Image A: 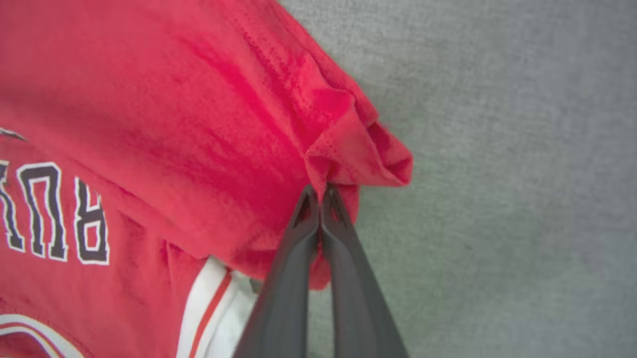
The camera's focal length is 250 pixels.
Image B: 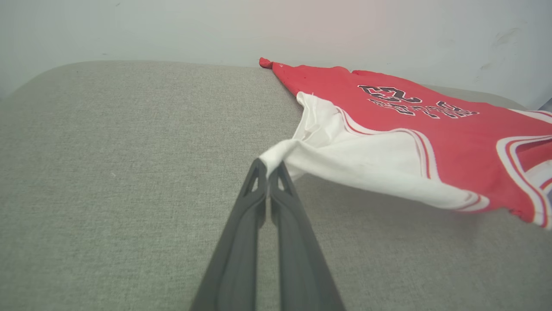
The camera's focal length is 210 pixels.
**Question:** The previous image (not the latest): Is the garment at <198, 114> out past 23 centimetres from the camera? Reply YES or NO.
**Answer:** NO

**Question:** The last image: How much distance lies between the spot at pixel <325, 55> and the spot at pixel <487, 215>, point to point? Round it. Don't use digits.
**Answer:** forty-eight centimetres

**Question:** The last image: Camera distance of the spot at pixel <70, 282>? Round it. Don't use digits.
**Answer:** thirteen centimetres

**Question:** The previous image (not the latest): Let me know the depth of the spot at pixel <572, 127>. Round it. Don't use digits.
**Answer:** eleven centimetres

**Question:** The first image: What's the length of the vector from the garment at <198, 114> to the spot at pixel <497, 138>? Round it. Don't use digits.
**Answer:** fourteen centimetres

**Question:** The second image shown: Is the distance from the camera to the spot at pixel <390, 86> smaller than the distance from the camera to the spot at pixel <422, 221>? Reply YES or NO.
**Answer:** NO

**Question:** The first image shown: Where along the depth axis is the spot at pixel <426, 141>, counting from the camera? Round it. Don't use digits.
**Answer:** twelve centimetres

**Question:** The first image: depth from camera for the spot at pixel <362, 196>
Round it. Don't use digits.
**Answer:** twelve centimetres

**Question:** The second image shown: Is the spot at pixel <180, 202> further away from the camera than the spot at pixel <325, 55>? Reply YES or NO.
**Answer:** NO

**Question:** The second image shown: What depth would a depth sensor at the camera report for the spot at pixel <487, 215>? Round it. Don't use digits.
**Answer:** twenty-one centimetres

